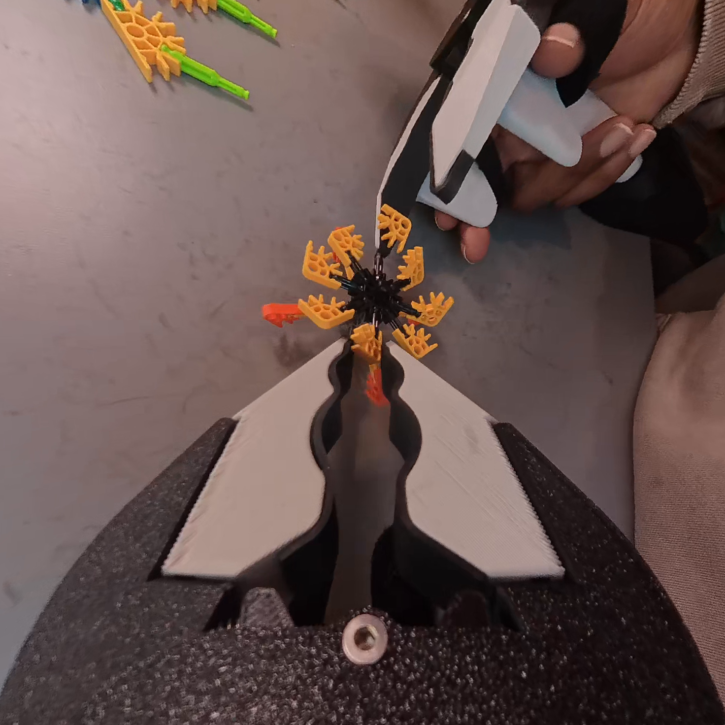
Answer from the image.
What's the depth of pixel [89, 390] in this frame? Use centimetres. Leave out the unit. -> 13.0
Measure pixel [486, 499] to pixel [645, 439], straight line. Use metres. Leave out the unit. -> 0.205
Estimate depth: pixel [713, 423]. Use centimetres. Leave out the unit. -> 20.7
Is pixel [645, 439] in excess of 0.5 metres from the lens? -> No
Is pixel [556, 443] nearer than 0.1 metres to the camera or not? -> No
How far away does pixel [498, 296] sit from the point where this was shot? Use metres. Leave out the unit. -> 0.223
